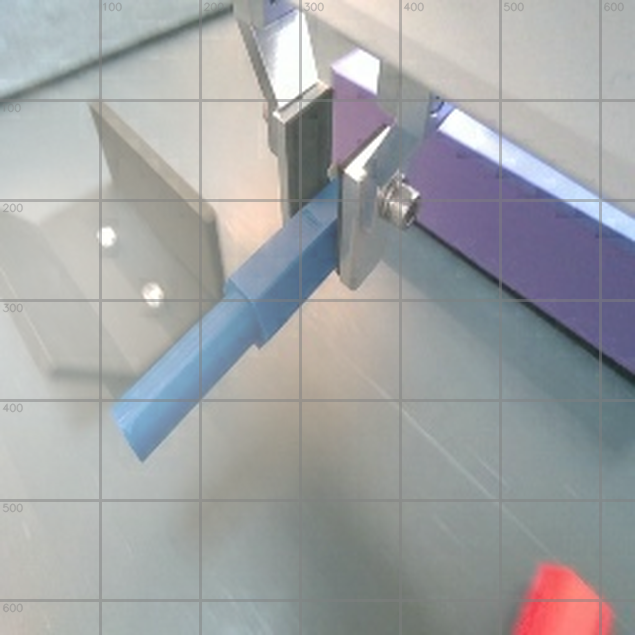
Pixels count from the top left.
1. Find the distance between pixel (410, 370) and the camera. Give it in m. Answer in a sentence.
The z-distance from the camera to pixel (410, 370) is 0.199 meters.
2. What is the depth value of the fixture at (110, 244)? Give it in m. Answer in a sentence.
The z-distance from the camera to the fixture at (110, 244) is 0.225 meters.
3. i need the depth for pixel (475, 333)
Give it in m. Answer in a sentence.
Pixel (475, 333) appears at a camera distance of 0.212 meters.
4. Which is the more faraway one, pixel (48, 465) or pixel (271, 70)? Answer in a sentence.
Between pixel (48, 465) and pixel (271, 70), the more distant from the lens is pixel (48, 465).
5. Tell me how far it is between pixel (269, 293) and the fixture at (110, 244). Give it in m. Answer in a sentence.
From pixel (269, 293) to the fixture at (110, 244) it is 0.143 meters.
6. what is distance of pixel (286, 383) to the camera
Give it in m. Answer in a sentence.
Along the camera's viewing axis, pixel (286, 383) is 0.194 meters out.
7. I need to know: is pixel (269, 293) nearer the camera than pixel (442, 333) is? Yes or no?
yes
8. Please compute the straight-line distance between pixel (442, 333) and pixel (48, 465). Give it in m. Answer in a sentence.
From pixel (442, 333) to pixel (48, 465) it is 0.198 meters.
